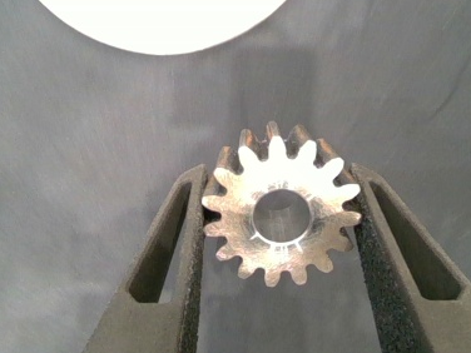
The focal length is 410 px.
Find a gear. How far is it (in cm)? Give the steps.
Position in the image: (281, 173)
Edges: (210, 182), (347, 226)
Size in pixels = sqrt((347 - 210)^2 + (226 - 182)^2) = 144 px
True size ≈ 3.7 cm
Depth = focal length * true size / size in pixels = 410 * 3.7 / 144 = 10.5 cm
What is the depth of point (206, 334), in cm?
20.4
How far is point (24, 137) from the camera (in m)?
0.18
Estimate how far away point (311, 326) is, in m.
0.20
